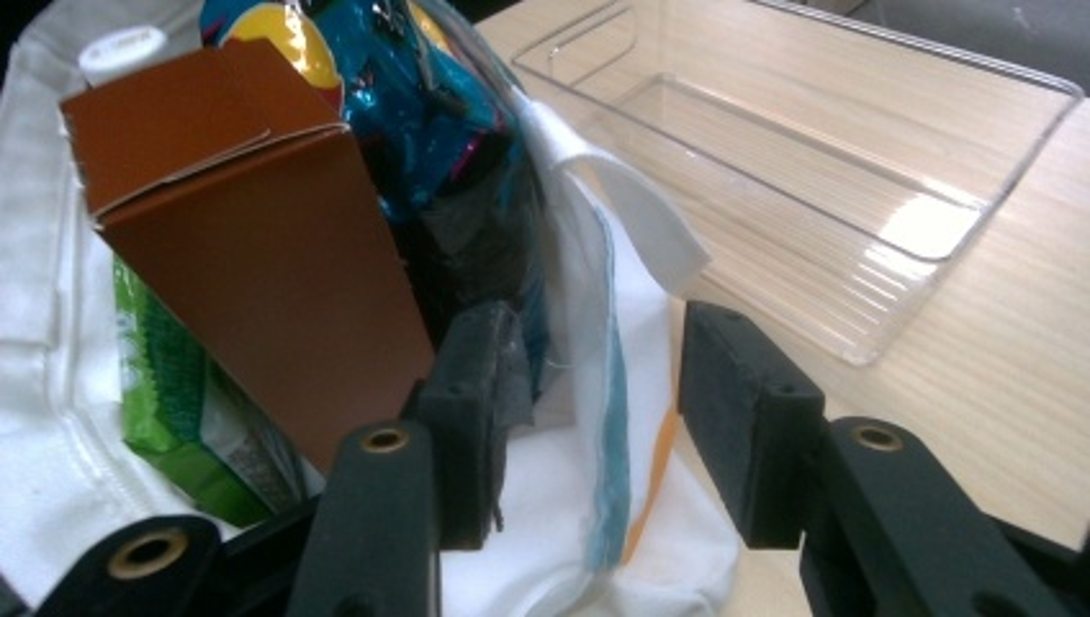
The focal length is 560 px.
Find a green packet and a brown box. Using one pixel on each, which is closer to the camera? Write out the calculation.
Green packet: pixel (201, 433), depth ≈ 16.4 cm
Brown box: pixel (232, 204), depth ≈ 11.4 cm
Compare the depths: 11.4 < 16.4
Answer: brown box
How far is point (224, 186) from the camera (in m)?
0.111
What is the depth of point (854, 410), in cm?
26.1
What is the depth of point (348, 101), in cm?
15.2
